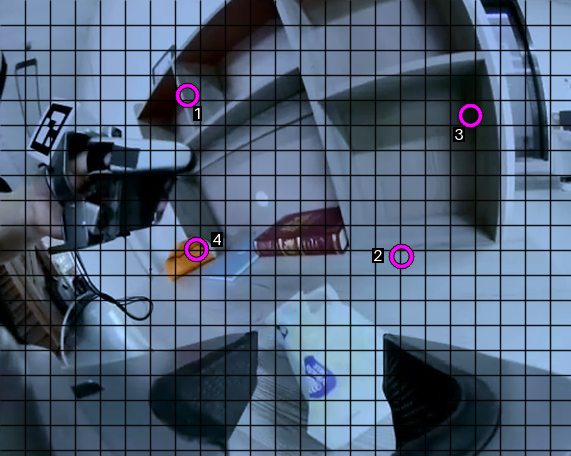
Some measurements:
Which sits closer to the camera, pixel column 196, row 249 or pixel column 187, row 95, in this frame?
Pixel column 187, row 95.
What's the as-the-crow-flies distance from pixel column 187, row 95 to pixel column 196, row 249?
43.0 centimetres.
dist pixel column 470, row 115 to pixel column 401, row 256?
29.7 centimetres.
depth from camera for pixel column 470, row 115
22.9 centimetres.
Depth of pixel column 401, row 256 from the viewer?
27.0 centimetres.
